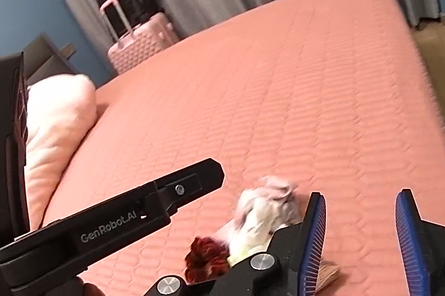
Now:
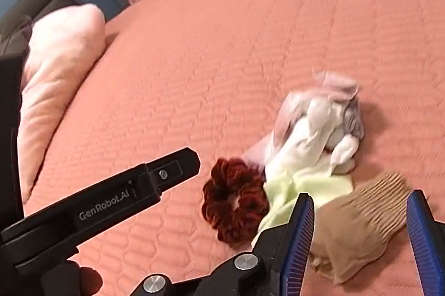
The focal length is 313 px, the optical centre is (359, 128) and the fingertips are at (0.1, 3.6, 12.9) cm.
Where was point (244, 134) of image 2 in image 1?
[216, 217]
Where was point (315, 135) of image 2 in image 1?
[261, 224]
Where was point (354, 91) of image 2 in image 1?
[289, 189]
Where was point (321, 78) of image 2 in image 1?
[265, 181]
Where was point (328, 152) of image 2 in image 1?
[271, 234]
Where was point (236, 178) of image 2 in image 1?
[208, 252]
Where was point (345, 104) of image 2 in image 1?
[283, 200]
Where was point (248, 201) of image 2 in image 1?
[217, 269]
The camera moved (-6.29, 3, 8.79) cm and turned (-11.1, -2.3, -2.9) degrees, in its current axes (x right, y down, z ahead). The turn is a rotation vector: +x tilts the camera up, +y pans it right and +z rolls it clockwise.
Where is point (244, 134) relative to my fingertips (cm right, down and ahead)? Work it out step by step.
Same point in image 1: (216, 217)
Lens distortion: too large to triangulate
Estimated depth ≈ 33.4 cm
Right of the camera ≈ -12.8 cm
Down from the camera ≈ 0.7 cm
Offset = (right, down, depth) - fingertips = (-12.8, 0.7, 33.4) - (0.1, 3.6, 12.9) = (-12.9, -2.9, 20.5) cm
Between the fingers? no
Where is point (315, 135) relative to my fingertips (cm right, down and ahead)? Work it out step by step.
Same point in image 1: (261, 224)
Lens distortion: too large to triangulate
Estimated depth ≈ 24.7 cm
Right of the camera = (x - centre x) × depth / focal length = (315 - 359) × 24.7 / 313 = -3.5 cm
Down from the camera = (y - centre y) × depth / focal length = (135 - 128) × 24.7 / 313 = 0.6 cm
Offset = (right, down, depth) - fingertips = (-3.5, 0.6, 24.7) - (0.1, 3.6, 12.9) = (-3.6, -3.0, 11.8) cm
Between the fingers? no
